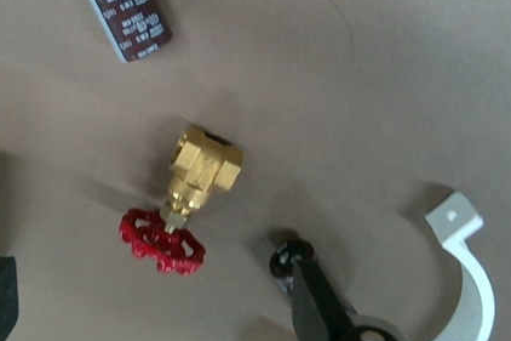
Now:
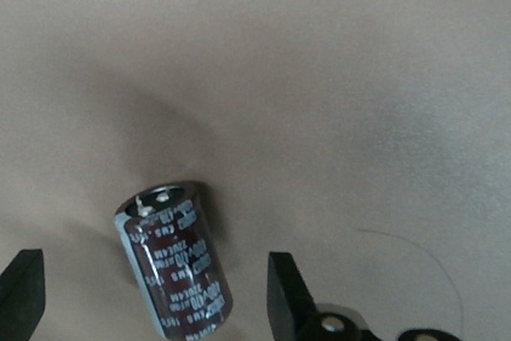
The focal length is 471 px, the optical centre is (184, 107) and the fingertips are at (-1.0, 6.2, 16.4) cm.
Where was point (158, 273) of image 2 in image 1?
[111, 6]
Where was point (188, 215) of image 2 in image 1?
out of view
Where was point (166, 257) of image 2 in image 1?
out of view
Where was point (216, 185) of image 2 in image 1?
out of view
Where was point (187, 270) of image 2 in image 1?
[130, 1]
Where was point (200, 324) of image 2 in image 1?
[146, 43]
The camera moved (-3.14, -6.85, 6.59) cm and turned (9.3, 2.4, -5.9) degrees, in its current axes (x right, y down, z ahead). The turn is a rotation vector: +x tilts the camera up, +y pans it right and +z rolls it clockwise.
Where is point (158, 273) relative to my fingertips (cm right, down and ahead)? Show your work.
Match in image 1: (111, 6)
Lens distortion: small
Without the rotation = (111, 6) rotated by (-9.3, -2.4, 5.9) degrees = (99, 76)
Shift in y = 76 - 273 = -197 px
Pixels from centre = 76 - 107 = -31 px
Depth = (focal length × move down - pixels from centre × move ahead) / shift = (471 × (-6.85) - (-31) × 6.59) / (-197) = (-3226.35 - (-204.29)) / (-197) = -3022.06 / (-197) = 15.3 cm
Right of the camera = (x - centre x) × depth / focal length = (158 - 184) × 15.3 / 471 = -0.8 cm
Down from the camera = (y - centre y) × depth / focal length = (273 - 107) × 15.3 / 471 = 5.4 cm
Offset = (right, down, depth) - fingertips = (-0.8, 5.4, 15.3) - (-1.0, 6.2, 16.4) = (0.2, -0.8, -1.1) cm
Is that point where the fingertips would close? yes
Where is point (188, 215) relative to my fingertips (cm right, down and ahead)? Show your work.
Match in image 1: out of view, so can't triangulate
Depth by eye ≈ 15.3 cm
Right of the camera = (x - centre x) × depth / focal length = (188 - 184) × 15.3 / 471 = 0.1 cm
Down from the camera = (y - centre y) × depth / focal length = (215 - 107) × 15.3 / 471 = 3.5 cm
Offset = (right, down, depth) - fingertips = (0.1, 3.5, 15.3) - (-1.0, 6.2, 16.4) = (1.1, -2.7, -1.1) cm
Is that point where the fingertips would close? no
